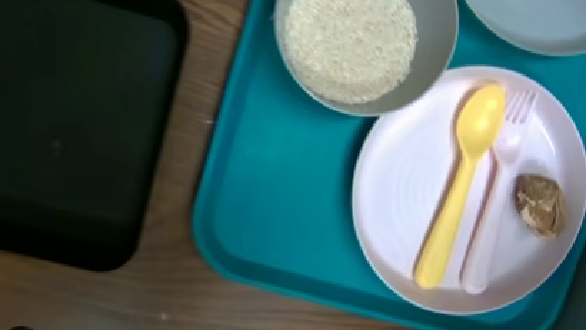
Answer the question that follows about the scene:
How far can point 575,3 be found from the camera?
14.90 inches

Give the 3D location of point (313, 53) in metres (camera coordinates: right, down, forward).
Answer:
(0.013, -0.078, 0.334)

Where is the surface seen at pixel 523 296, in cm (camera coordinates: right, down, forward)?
(17.7, 10.2, 36.8)

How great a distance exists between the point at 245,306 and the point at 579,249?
0.877 feet

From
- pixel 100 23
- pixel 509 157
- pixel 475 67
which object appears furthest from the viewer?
pixel 509 157

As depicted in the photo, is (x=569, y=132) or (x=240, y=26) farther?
(x=569, y=132)

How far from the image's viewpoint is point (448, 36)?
32.0 centimetres

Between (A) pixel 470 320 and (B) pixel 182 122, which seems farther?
(A) pixel 470 320

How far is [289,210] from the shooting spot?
35.1cm

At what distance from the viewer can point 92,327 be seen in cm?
33.2

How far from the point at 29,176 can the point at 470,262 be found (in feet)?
1.112

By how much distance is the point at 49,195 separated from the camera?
0.319 metres

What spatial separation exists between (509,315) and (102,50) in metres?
0.378

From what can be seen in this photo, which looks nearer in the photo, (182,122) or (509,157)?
(182,122)

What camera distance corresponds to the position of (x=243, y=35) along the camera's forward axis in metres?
0.326

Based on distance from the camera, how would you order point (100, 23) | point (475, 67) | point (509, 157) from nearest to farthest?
point (100, 23) < point (475, 67) < point (509, 157)

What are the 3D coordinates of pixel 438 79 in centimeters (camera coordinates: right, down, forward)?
(9.3, -5.5, 31.3)

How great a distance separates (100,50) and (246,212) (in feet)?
0.508

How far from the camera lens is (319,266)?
0.358 m

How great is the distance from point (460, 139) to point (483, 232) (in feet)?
0.251

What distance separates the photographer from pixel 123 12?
0.320 m

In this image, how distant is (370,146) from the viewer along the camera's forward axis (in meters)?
0.344

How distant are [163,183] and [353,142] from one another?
145 mm
